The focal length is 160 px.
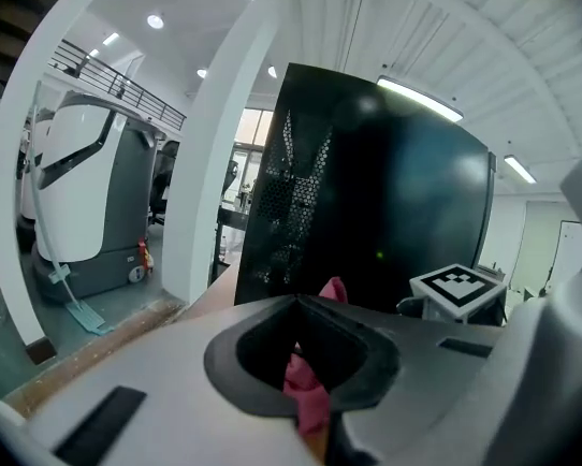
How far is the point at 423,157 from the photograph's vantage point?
157 mm

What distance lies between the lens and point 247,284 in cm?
20.4

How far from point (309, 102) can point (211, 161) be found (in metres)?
0.822

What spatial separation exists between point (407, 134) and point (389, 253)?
0.153 m

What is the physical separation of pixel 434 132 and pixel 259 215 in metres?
0.256

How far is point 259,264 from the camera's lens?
0.197 meters

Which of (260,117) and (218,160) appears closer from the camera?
(218,160)

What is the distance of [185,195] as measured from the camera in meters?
0.820

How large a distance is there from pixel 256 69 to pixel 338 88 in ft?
3.893

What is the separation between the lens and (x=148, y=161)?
771 millimetres

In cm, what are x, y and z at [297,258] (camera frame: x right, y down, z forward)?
(0.8, 3.0, 19.3)

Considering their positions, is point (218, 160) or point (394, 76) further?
point (394, 76)

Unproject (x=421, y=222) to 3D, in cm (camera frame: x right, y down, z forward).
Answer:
(17.0, -1.0, 17.7)

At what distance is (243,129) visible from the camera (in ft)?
18.248

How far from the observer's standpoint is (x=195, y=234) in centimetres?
86.3

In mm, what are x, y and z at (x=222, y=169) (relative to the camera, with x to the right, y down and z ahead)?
(-429, -393, 922)

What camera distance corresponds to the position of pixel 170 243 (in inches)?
34.68

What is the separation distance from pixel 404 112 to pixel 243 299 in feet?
1.057

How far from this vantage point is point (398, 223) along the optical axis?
17.9cm

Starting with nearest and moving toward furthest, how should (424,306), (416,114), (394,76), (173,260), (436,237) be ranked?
(424,306) → (416,114) → (436,237) → (173,260) → (394,76)

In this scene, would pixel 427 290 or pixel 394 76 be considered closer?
pixel 427 290

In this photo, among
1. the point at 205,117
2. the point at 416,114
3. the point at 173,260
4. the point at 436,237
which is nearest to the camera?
the point at 416,114

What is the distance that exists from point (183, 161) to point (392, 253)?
1059mm
